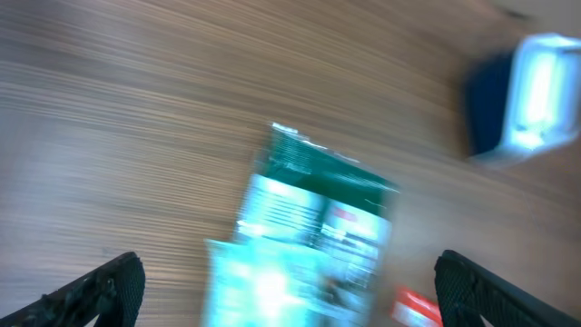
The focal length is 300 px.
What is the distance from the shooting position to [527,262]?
38.8cm

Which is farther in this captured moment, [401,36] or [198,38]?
[401,36]

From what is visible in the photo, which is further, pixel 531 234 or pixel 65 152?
pixel 531 234

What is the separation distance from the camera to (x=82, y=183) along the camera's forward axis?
7.81 inches

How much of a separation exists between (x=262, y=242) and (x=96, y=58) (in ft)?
0.593

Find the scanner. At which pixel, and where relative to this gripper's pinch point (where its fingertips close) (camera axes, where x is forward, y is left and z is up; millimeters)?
[537, 91], offset (200, -251, 108)

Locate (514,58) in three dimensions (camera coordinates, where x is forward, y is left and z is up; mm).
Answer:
(283, -217, 103)

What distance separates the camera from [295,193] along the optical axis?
251mm

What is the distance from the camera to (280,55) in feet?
0.870

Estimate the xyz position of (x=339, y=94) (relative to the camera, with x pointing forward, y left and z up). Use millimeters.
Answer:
(288, -46, 69)

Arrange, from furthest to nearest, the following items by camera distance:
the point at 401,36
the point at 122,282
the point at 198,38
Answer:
the point at 401,36 → the point at 198,38 → the point at 122,282

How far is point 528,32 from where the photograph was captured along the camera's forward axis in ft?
1.410

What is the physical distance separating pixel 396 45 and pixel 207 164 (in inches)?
9.53

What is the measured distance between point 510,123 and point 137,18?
35.0 centimetres

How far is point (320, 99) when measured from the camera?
0.912 feet

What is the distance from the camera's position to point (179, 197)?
0.730 ft

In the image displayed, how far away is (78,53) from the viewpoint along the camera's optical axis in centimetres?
20.4

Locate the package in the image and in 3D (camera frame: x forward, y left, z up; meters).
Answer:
(309, 226), at (0.251, -0.015, -0.053)

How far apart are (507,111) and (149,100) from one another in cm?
33.2
